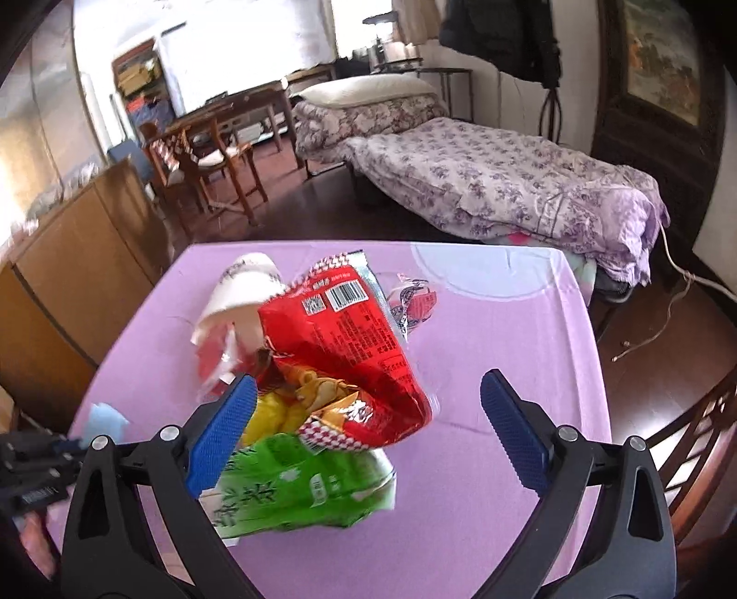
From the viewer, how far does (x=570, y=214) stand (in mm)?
455

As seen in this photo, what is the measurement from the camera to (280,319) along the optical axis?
14.2 centimetres

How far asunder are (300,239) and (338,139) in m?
0.508

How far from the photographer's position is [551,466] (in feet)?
0.178

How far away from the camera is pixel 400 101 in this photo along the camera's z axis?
1.237 m

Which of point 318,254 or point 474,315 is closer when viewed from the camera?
point 474,315

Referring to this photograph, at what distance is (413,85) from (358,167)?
29.50 inches

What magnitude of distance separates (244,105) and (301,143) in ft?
2.235

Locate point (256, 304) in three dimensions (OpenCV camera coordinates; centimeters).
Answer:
(-7.7, 0.6, 18.2)

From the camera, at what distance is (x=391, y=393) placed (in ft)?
0.394

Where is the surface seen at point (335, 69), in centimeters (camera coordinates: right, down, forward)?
(-41.5, -275.5, 263.6)

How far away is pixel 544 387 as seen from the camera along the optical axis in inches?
5.93

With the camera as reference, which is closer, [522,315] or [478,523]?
[478,523]

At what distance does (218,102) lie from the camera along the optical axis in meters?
1.363

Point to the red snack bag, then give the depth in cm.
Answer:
(350, 350), 12.9 cm

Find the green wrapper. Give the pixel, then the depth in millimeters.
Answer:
[304, 489], 104 millimeters

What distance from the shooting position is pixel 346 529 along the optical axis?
0.371ft

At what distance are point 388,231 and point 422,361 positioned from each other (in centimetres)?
103.6

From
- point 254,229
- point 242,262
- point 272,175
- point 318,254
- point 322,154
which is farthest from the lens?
point 272,175
